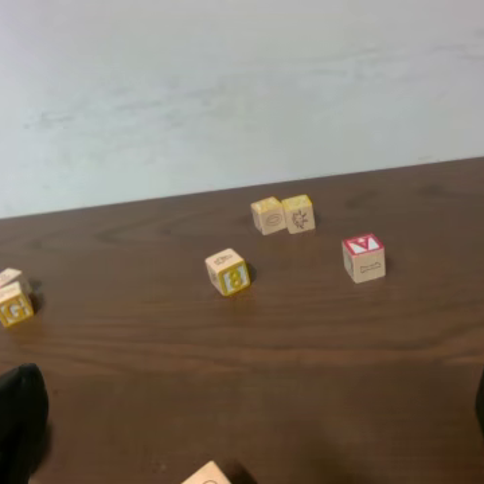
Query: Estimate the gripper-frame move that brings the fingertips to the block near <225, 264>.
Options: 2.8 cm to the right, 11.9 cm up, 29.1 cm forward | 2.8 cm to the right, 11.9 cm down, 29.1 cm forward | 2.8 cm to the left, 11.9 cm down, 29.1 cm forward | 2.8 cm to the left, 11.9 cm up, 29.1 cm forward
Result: 2.8 cm to the left, 11.9 cm down, 29.1 cm forward
